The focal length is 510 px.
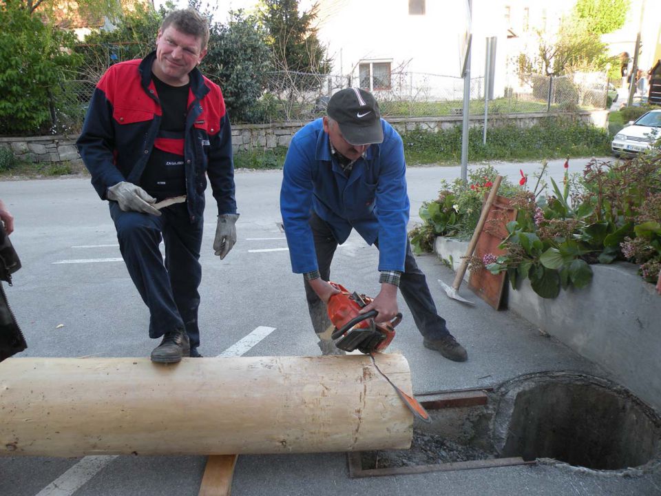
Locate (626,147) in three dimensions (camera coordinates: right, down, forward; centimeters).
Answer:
(853, -289, 1483)

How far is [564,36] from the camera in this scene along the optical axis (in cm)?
2044

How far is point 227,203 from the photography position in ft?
11.1

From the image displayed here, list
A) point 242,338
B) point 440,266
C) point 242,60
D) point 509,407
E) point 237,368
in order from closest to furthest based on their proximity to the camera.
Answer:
point 237,368 < point 509,407 < point 242,338 < point 440,266 < point 242,60

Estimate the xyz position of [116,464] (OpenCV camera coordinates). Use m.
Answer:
(-1.10, 1.12, 2.66)

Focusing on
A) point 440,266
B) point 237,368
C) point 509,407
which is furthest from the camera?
point 440,266

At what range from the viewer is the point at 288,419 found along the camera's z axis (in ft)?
8.02

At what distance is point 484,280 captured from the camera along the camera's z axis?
469cm

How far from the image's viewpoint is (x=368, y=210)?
3264mm

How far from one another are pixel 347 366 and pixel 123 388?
108cm

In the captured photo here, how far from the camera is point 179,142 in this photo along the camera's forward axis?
3.02 metres

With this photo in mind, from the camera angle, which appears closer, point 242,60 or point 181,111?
point 181,111

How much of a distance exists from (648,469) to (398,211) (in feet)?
5.95

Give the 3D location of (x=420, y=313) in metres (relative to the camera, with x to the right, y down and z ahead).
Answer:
(0.64, 0.47, 3.66)

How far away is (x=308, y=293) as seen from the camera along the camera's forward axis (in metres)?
3.35

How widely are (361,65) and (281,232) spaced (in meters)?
15.9

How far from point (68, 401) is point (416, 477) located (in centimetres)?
171

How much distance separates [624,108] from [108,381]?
23.3 metres

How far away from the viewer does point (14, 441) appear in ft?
7.85

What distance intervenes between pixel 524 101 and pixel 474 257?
1534 cm

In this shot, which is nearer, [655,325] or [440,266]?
[655,325]

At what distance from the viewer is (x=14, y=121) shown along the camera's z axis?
1362 centimetres

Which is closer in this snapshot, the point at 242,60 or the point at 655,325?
the point at 655,325
